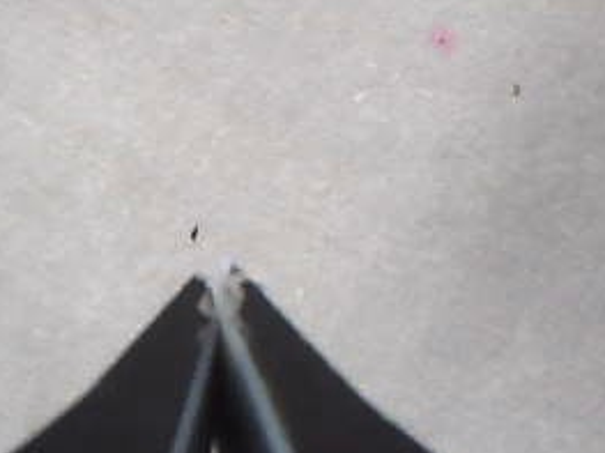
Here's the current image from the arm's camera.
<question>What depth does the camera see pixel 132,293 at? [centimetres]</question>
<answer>~39.8 centimetres</answer>
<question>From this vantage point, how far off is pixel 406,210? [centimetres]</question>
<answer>~42.4 centimetres</answer>
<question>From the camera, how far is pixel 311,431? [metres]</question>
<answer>~0.093 metres</answer>
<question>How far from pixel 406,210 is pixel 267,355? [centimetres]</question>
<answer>~32.1 centimetres</answer>
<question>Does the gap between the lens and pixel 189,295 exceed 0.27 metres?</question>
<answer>no</answer>
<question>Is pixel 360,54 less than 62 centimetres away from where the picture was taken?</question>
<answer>yes</answer>
